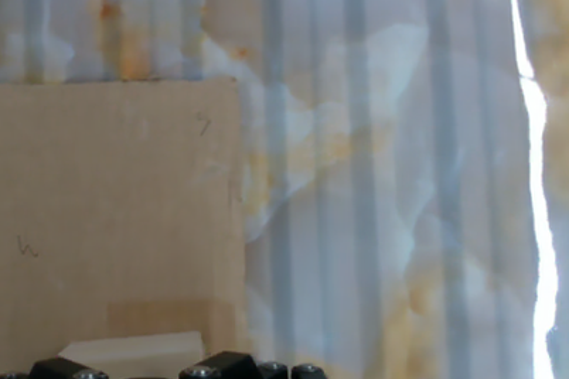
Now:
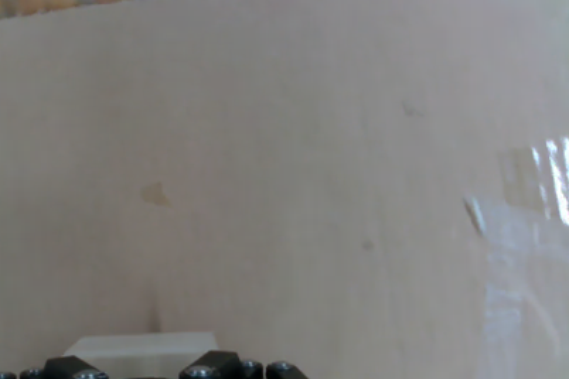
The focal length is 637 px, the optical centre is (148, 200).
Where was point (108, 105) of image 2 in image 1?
out of view
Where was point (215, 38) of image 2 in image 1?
out of view
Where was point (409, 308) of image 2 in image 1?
out of view
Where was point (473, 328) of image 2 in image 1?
out of view
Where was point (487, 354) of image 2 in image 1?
out of view
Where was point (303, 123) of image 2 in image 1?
out of view
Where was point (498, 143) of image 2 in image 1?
[113, 297]
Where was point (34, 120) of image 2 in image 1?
out of view
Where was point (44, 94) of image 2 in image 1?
out of view
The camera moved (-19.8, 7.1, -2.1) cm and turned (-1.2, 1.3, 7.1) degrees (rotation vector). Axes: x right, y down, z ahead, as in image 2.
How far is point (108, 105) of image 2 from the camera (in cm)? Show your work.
In image 1: out of view, so can't triangulate
Depth: about 33.6 cm
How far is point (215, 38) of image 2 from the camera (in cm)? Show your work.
In image 1: out of view, so can't triangulate
Depth: about 33.8 cm
